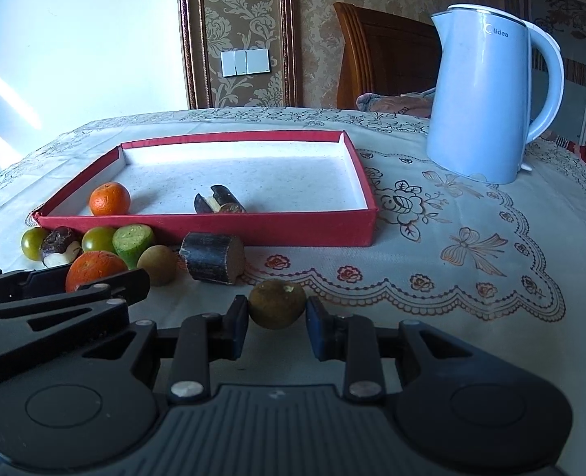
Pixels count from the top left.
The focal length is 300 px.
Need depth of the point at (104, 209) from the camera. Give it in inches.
Looks like 9.8 inches.
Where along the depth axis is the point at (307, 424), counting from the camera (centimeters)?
Maybe 4.8 centimeters.
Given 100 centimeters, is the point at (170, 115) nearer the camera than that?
Yes
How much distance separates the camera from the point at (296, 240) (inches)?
9.1 inches from the camera.
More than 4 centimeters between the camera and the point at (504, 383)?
Yes
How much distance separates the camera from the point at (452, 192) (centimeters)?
Roughly 30.3 centimeters from the viewpoint.
